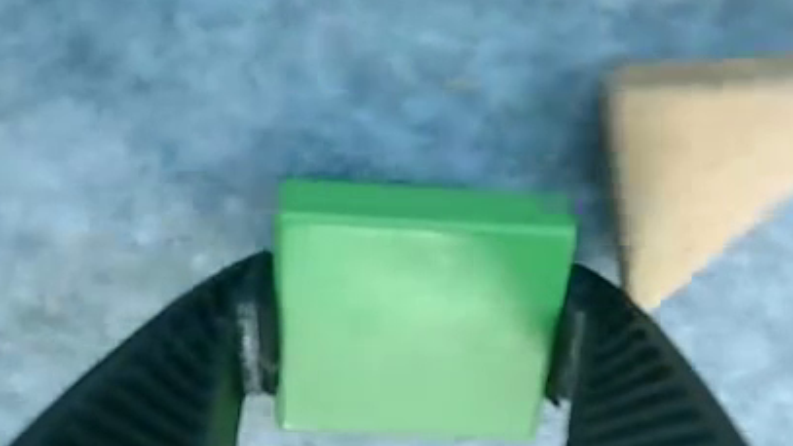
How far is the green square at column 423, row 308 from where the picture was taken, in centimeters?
11.0
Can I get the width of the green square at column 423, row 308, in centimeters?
3.5
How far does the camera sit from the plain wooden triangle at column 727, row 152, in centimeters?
10.9
